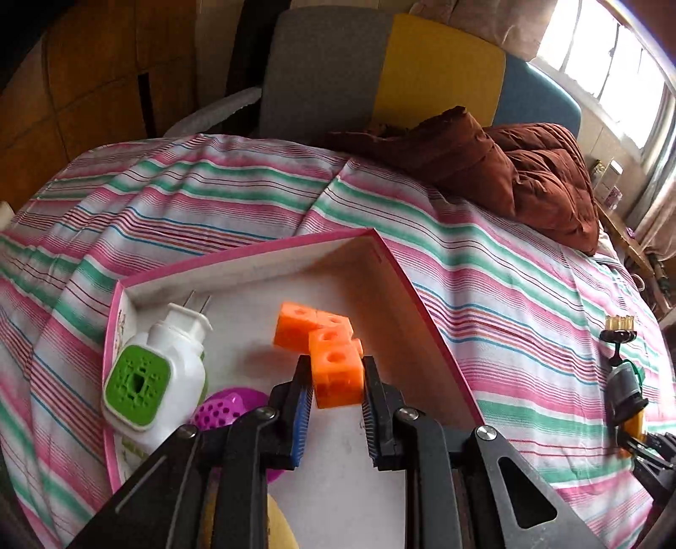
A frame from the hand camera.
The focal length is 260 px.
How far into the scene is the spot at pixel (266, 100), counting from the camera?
0.658 m.

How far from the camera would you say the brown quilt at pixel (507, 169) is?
0.252 m.

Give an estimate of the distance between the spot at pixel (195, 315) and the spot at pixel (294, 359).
0.061 m.

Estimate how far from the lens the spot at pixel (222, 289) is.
0.165 m.

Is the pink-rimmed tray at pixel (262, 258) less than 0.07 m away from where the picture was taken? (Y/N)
N.

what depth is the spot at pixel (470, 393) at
0.113 m.

